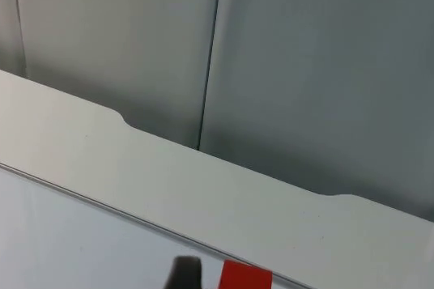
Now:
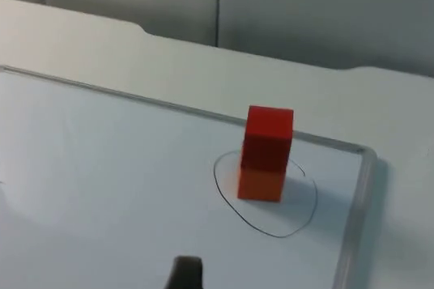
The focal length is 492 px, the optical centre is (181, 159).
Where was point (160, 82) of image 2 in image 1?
[134, 188]
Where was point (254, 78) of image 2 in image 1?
[234, 194]
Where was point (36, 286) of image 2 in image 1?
out of view
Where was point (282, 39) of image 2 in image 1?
[268, 150]
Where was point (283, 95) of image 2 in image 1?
[263, 220]
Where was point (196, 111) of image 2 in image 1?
[168, 231]
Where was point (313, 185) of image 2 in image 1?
out of view
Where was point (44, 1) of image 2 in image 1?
[25, 72]
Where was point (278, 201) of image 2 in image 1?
out of view
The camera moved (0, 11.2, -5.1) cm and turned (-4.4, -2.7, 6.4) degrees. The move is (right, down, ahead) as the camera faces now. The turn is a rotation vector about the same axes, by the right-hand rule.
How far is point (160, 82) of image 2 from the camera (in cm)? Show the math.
In image 1: (134, 188)
Lens distortion: small
With the camera's turn undone = (134, 188) rotated by (4.4, 2.7, -6.4) degrees = (159, 154)
Parallax in y = 154 − 82 = 72 px
Pixels from centre = 154 − 159 = -5 px
Depth = (focal length × move down − pixels from centre × move ahead) / parallax = (492 × 11.2 − (-5) × (-5.1)) / 72 = (5510.4 − 25.5) / 72 = 5484.9 / 72 = 76.2 cm
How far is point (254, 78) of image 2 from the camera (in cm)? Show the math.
In image 1: (234, 194)
Lens distortion: small
With the camera's turn undone = (234, 194) rotated by (4.4, 2.7, -6.4) degrees = (259, 149)
Parallax in y = 149 − 78 = 71 px
Pixels from centre = 149 − 159 = -10 px
Depth = (focal length × move down − pixels from centre × move ahead) / parallax = (492 × 11.2 − (-10) × (-5.1)) / 71 = (5510.4 − 51) / 71 = 5459.4 / 71 = 76.9 cm
